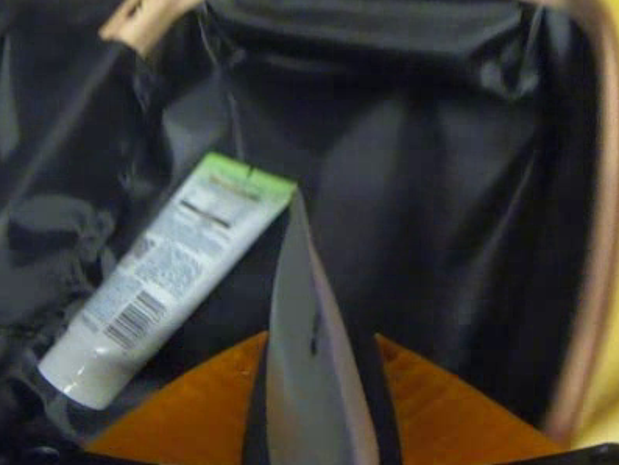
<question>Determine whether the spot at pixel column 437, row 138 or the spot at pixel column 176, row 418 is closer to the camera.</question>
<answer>the spot at pixel column 176, row 418</answer>
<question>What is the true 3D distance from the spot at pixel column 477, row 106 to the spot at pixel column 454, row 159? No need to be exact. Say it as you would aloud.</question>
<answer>three centimetres</answer>
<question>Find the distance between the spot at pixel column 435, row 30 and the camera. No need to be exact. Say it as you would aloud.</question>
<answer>twenty centimetres</answer>
